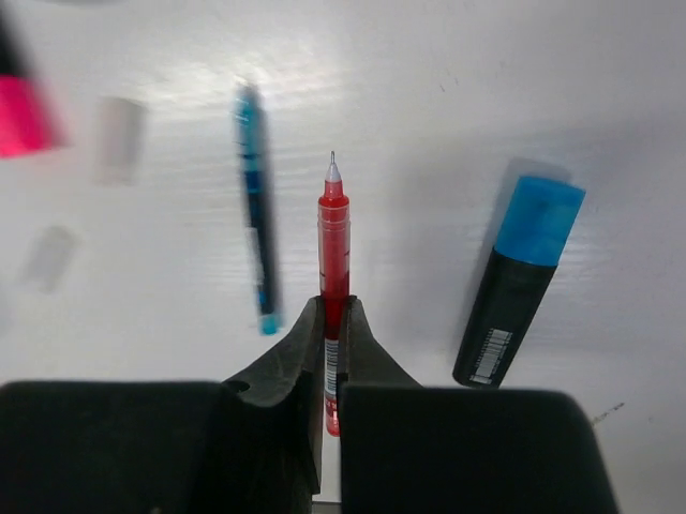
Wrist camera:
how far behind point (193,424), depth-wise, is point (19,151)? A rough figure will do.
Approx. 158 millimeters.
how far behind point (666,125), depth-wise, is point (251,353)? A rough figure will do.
Approx. 74 millimeters.
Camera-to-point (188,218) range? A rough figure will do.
Approx. 205 millimeters.
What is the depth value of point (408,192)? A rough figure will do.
Approx. 183 millimeters.
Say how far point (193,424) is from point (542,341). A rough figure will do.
Approx. 201 millimeters.
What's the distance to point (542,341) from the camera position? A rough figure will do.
Approx. 202 millimeters.
